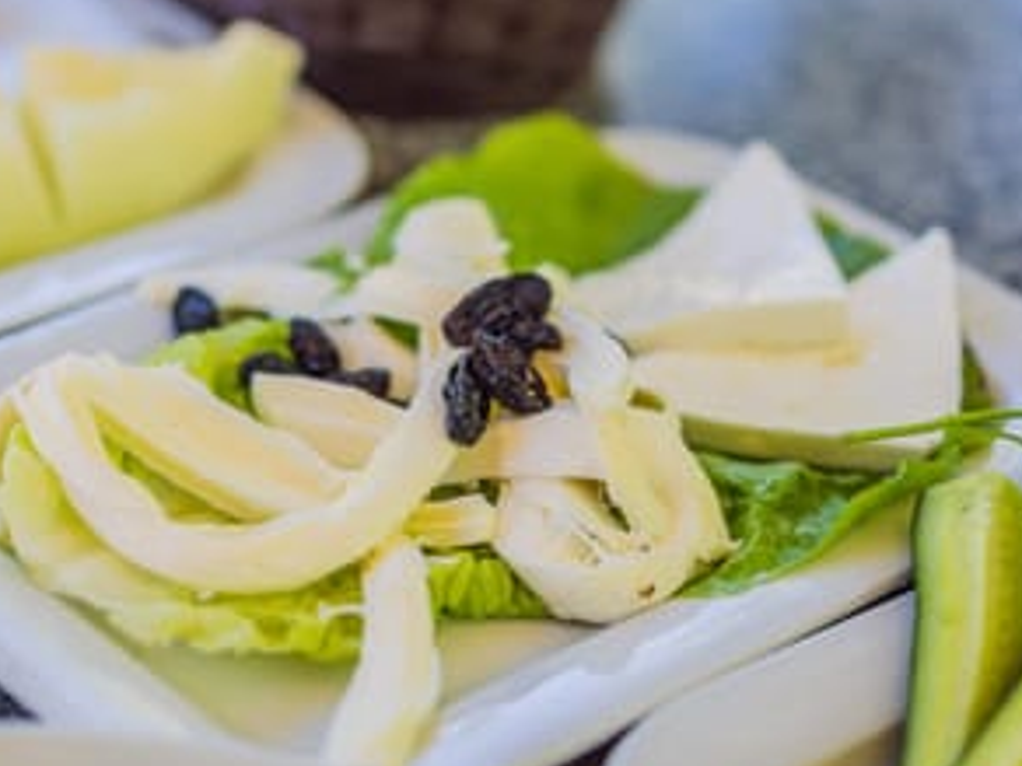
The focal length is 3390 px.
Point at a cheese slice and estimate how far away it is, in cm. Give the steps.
Location: (831, 376)
Edges: (684, 421), (957, 327)
Apparent size = √((957 - 684)² + (421 - 327)²) = 289 px
Real size ≈ 5.9 cm
Depth = focal length · real size / apparent size = 3390 · 5.9 / 289 = 69.2 cm
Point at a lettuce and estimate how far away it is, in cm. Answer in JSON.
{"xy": [155, 596], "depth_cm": 61.7}
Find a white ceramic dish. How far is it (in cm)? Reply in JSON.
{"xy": [292, 697], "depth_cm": 62.1}
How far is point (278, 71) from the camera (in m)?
0.796
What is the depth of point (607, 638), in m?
0.631
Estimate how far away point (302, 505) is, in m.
0.634
